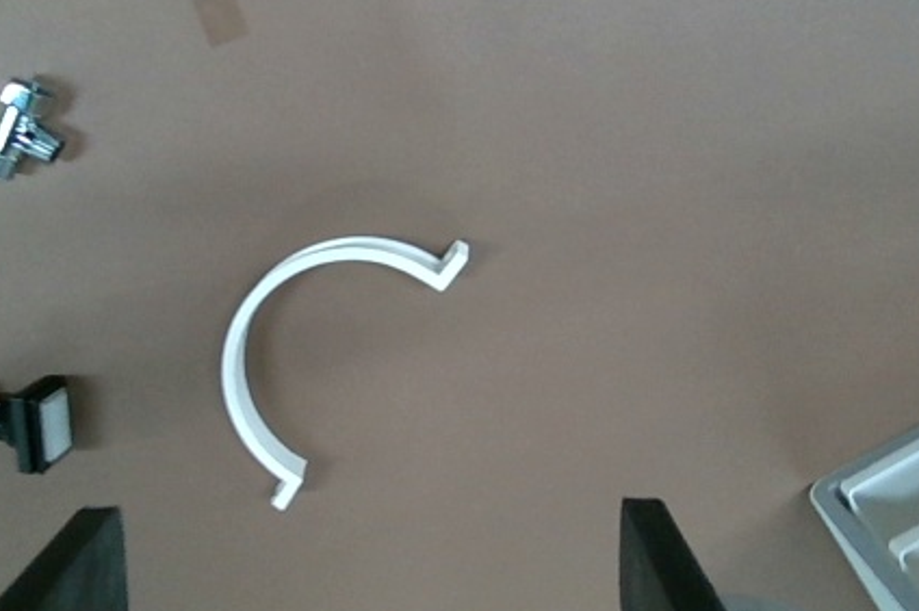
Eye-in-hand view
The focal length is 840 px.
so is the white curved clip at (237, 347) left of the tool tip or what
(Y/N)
Y
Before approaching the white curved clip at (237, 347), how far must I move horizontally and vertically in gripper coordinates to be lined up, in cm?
left 10.3 cm, down 5.2 cm
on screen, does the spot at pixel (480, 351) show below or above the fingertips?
above
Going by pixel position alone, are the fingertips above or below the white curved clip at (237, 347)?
below
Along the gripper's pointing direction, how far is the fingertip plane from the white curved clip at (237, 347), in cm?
32.5 cm
